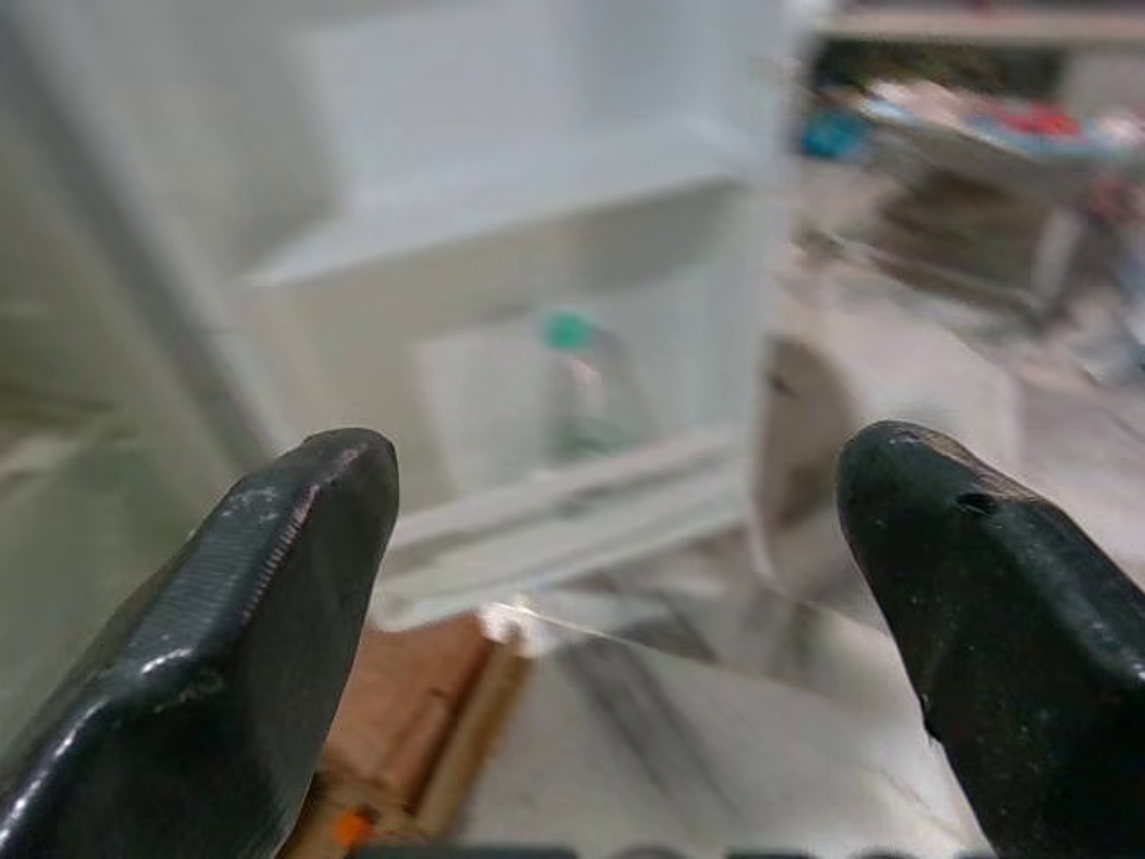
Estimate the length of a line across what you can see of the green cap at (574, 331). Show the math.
Actual size ≈ 3.9 cm
Edge pixels: (544, 331), (591, 331)
Size in pixels = 591 - 544 = 47 px
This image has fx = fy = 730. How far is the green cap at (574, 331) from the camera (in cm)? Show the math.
Depth = focal length * actual size / size in pixels = 730 * 3.9 / 47 = 60.6 cm
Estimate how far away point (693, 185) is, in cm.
48.3
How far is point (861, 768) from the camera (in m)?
0.820
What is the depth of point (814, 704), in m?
0.869
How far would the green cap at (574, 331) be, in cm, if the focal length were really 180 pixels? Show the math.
Depth = focal length * actual size / size in pixels = 180 * 3.9 / 47 = 14.9 cm
